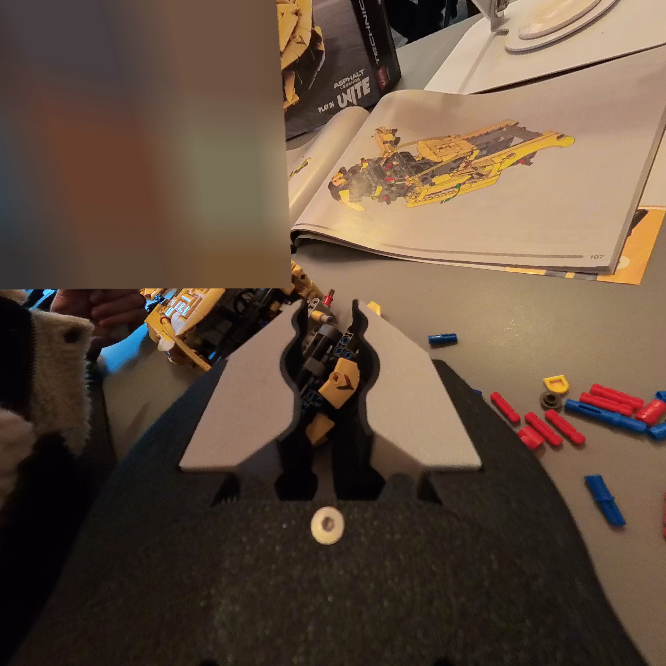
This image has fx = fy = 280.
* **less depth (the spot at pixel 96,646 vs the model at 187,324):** The spot at pixel 96,646.
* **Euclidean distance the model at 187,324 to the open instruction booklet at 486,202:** 23.1 centimeters.
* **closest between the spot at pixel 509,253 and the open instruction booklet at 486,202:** The spot at pixel 509,253.
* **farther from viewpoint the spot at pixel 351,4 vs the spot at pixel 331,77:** The spot at pixel 331,77.
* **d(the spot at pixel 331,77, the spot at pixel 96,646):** 51.1 centimeters.
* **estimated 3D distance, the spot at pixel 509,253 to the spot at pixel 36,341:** 24.8 centimeters.
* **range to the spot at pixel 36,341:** 12.0 centimeters.
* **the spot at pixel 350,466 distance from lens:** 15.6 centimeters.
